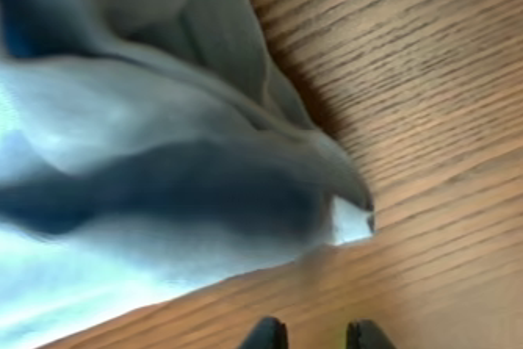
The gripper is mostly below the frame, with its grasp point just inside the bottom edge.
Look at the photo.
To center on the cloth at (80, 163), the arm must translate left.
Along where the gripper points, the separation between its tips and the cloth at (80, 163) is 0.048m.
